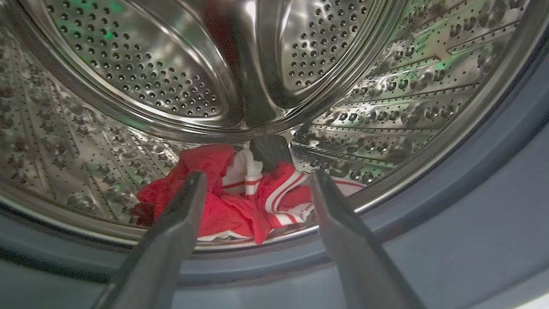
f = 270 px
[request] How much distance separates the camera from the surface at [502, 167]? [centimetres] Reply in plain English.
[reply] Relative to the camera, the surface at [502, 167] sits at a depth of 14.9 cm.
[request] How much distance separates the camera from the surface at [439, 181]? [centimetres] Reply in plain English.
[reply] Relative to the camera, the surface at [439, 181] sits at a depth of 18.1 cm.
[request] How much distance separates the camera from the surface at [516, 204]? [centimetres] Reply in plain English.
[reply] Relative to the camera, the surface at [516, 204] sits at a depth of 13.6 cm.
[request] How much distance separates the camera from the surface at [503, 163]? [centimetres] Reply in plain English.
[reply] Relative to the camera, the surface at [503, 163] sits at a depth of 14.9 cm.
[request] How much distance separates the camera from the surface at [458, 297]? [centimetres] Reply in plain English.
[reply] Relative to the camera, the surface at [458, 297] sits at a depth of 14.0 cm.
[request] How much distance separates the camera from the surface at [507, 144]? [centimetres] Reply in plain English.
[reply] Relative to the camera, the surface at [507, 144] sits at a depth of 15.0 cm.
